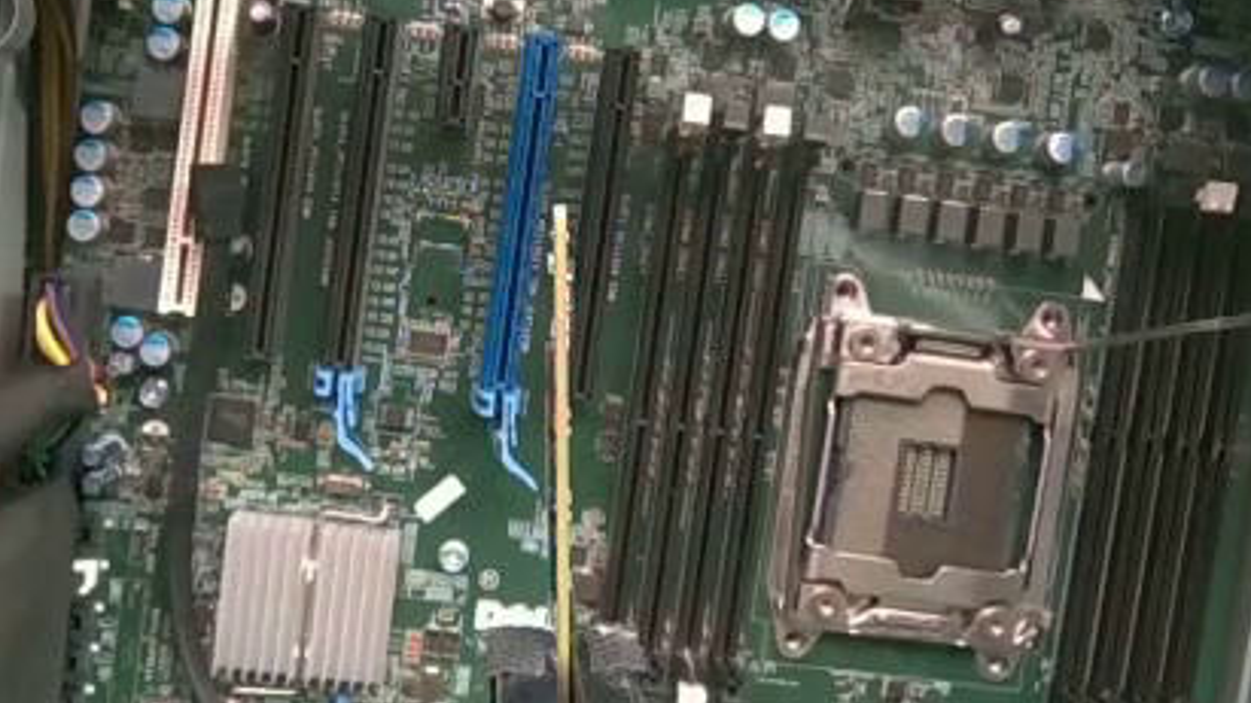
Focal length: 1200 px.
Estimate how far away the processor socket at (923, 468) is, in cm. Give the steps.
Real span ≈ 8.2 cm
Edges: (902, 637), (942, 329)
Span in the image = √((942 − 902)² + (637 − 329)²) = 311 px
Distance from the camera = focal length × real span ÷ span in the image = 1200 × 8.2 ÷ 311 = 31.6 cm
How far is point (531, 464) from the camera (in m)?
0.314
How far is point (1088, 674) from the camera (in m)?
0.320
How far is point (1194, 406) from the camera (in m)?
0.316
